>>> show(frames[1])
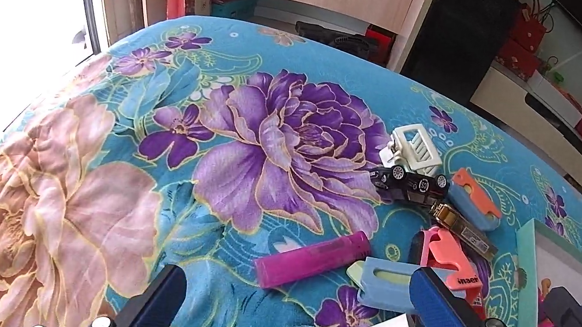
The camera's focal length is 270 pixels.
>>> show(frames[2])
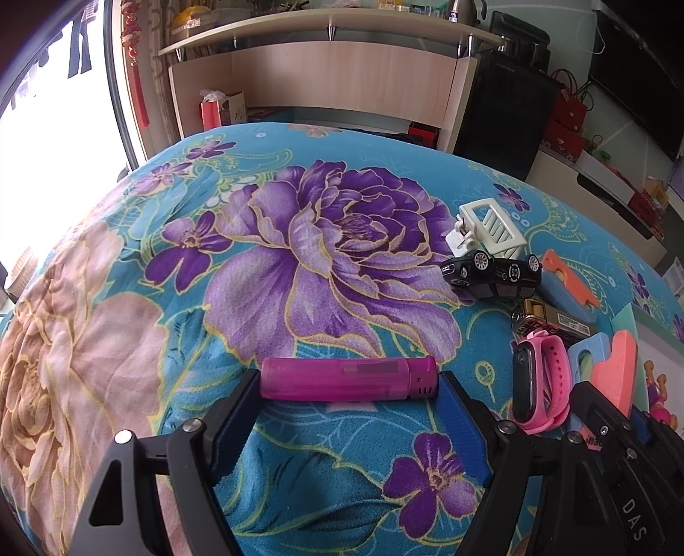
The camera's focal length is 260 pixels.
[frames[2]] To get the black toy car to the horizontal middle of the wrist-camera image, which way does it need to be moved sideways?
Left.
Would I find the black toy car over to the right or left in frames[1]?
Right.
